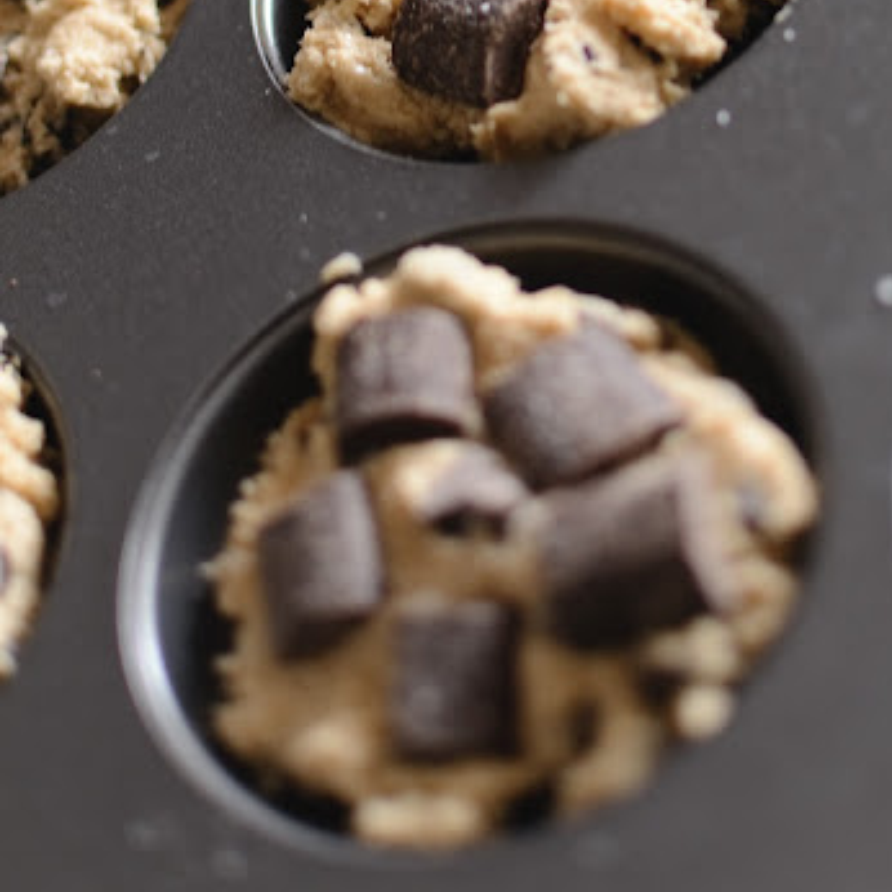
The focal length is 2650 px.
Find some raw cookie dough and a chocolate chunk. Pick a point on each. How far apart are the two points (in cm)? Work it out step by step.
Raw cookie dough: pixel (504, 563), depth: about 25.8 cm
Chocolate chunk: pixel (632, 552), depth: about 24.8 cm
Offset across the image: about 1.3 cm
Depth offset = 25.8 - 24.8 = 1.0 cm
Total distance = sqrt(offset across the image^2 + depth offset^2) = sqrt(1.3^2 + 1.0^2) = 1.6 cm
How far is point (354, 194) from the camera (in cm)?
30.1
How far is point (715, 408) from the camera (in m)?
0.265
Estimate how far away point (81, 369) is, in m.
0.297
